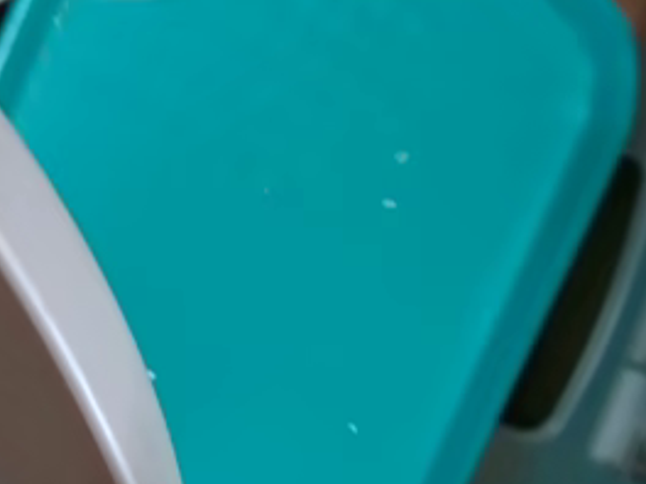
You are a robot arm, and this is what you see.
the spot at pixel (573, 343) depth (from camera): 43.1 centimeters
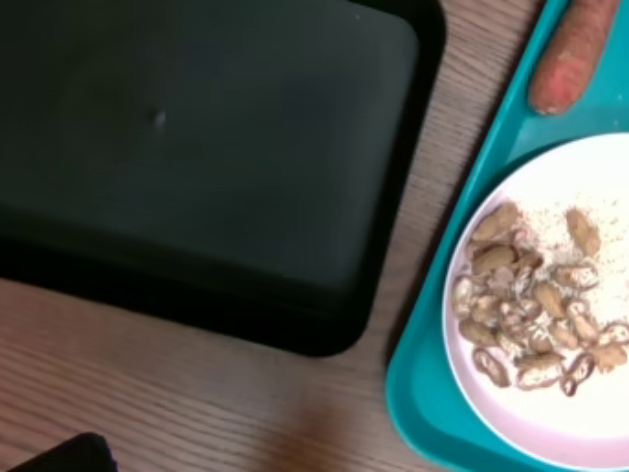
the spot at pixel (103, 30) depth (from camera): 32.3 centimeters
